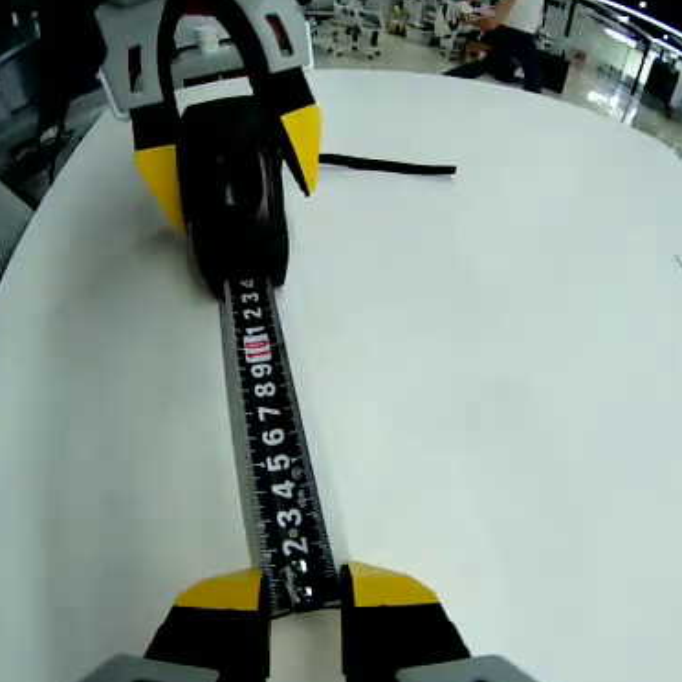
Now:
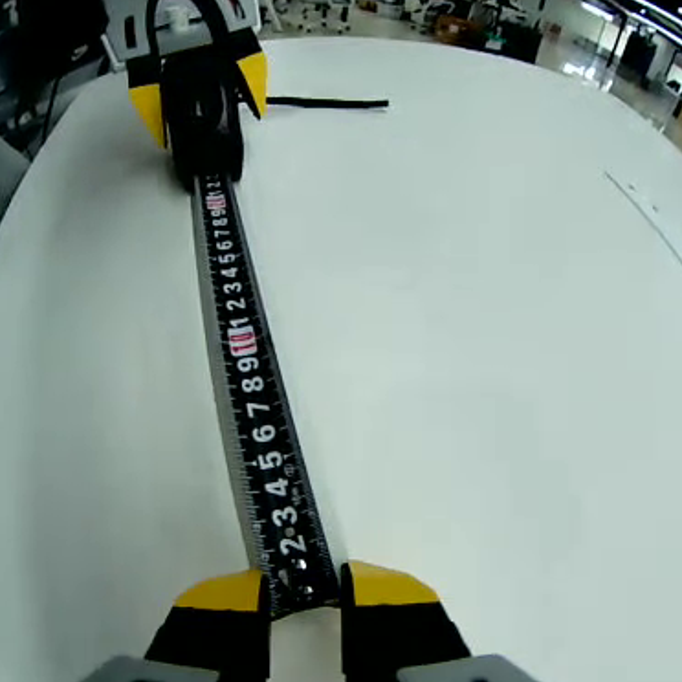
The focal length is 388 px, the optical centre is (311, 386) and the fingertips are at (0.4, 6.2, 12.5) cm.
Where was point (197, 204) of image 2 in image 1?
[226, 310]
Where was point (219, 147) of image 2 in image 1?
[257, 244]
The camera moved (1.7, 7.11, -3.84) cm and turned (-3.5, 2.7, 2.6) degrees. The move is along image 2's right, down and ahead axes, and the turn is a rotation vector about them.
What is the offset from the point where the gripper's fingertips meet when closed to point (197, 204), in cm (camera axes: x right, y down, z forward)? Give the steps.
Match in image 1: (226, 310)
Lens distortion: too large to triangulate
Estimated depth: about 20.1 cm
Right of the camera: about -6.6 cm
Down from the camera: about -10.6 cm
Offset = (right, down, depth) - fingertips = (-6.6, -10.6, 20.1) - (0.4, 6.2, 12.5) = (-7.0, -16.8, 7.6) cm
Is that point where the fingertips would close? no
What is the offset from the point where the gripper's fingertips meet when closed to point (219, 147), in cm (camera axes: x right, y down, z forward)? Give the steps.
Match in image 1: (257, 244)
Lens distortion: too large to triangulate
Estimated depth: about 19.6 cm
Right of the camera: about -5.5 cm
Down from the camera: about -14.3 cm
Offset = (right, down, depth) - fingertips = (-5.5, -14.3, 19.6) - (0.4, 6.2, 12.5) = (-5.9, -20.5, 7.1) cm
Is that point where the fingertips would close? no
